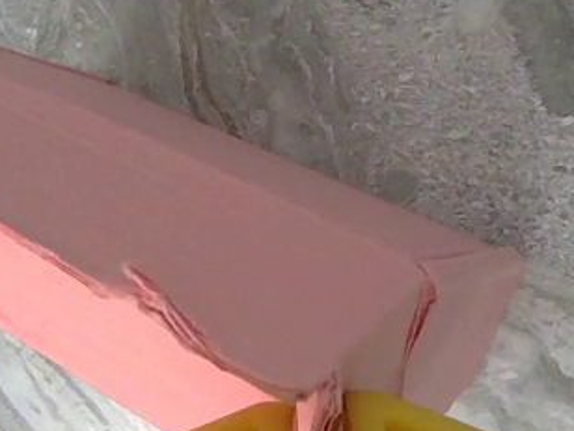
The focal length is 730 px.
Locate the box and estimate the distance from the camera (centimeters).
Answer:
[86, 211], 11.8 centimeters

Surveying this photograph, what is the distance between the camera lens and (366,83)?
215mm

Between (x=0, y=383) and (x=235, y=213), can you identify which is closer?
(x=235, y=213)

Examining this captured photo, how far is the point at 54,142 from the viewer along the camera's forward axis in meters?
0.14

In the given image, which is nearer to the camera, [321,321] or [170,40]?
[321,321]

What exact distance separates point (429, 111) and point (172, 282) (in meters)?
0.12

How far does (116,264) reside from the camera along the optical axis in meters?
0.11

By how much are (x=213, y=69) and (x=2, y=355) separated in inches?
5.26

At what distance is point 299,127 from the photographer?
22.4 centimetres

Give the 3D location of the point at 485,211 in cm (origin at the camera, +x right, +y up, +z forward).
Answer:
(5.5, 0.1, 20.1)

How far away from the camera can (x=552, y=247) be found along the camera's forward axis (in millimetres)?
194

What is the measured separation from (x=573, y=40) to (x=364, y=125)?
0.06m

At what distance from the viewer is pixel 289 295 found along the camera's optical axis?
10.6 centimetres

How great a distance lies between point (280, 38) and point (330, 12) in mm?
18

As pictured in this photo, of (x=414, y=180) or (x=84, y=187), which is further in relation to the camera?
(x=414, y=180)

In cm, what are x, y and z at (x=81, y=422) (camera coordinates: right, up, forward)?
(-7.1, -7.1, 26.1)

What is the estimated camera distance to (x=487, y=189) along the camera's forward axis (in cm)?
20.1

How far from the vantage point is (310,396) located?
0.09 meters
